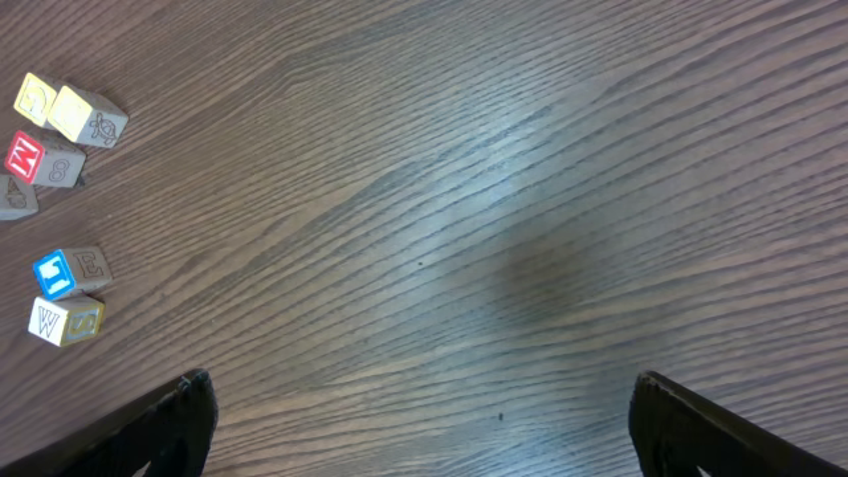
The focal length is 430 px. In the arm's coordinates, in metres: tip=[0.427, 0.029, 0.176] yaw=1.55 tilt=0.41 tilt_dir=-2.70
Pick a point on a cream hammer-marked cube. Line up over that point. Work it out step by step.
Cream hammer-marked cube: pixel (86, 118)
Where the gripper would land: (475, 275)
Error right in the image ≈ -0.268 m
Error up in the image ≈ 0.102 m
Image right, in the arm's axes = (cos(yaw), sin(yaw)) = (cos(1.55), sin(1.55)) = (0.021, 1.000)
Image up, in the arm's axes = (-sin(yaw), cos(yaw)) = (-1.000, 0.021)
Move = error right × image right + error up × image up = -0.268 × (0.021, 1.000) + 0.102 × (-1.000, 0.021) = (-0.108, -0.266) m
Target = tip + move = (0.427, 0.029) + (-0.108, -0.266) = (0.319, -0.237) m
Length of the move = √((-0.108)² + (-0.266)²) = 0.287 m
Lined up before moving (within 0.02 m)? 0.287 ≥ 0.02, so no
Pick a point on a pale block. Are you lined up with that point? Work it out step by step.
Pale block: pixel (21, 194)
Where the gripper would land: (475, 275)
Error right in the image ≈ -0.357 m
Error up in the image ≈ 0.051 m
Image right, in the arm's axes = (cos(yaw), sin(yaw)) = (cos(1.55), sin(1.55)) = (0.021, 1.000)
Image up, in the arm's axes = (-sin(yaw), cos(yaw)) = (-1.000, 0.021)
Move = error right × image right + error up × image up = -0.357 × (0.021, 1.000) + 0.051 × (-1.000, 0.021) = (-0.058, -0.356) m
Target = tip + move = (0.427, 0.029) + (-0.058, -0.356) = (0.369, -0.327) m
Length of the move = √((-0.058)² + (-0.356)²) = 0.361 m
Lined up (within 0.02 m)? 0.361 ≥ 0.02, so no
